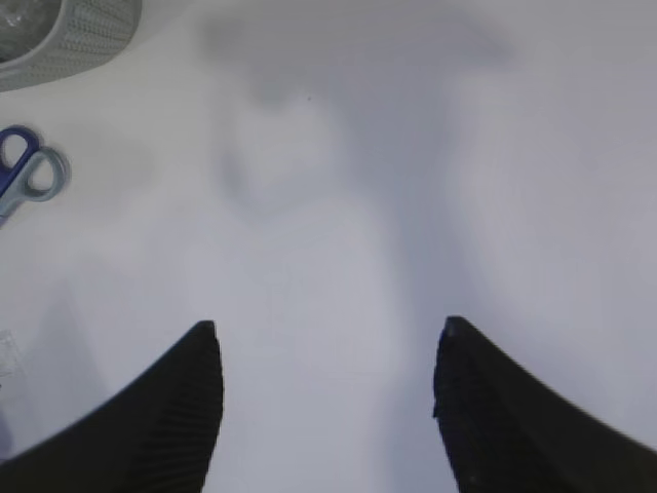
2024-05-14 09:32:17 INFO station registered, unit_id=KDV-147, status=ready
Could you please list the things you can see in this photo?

Scissors, a grey container, a clear item, gripper fingers, a white surface

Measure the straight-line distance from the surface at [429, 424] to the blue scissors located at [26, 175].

Approximately 0.310 m.

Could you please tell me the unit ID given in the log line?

KDV-147

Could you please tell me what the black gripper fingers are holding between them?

They aren't holding anything; the gap is empty.

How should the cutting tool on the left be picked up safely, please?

By the handles, with the blades closed

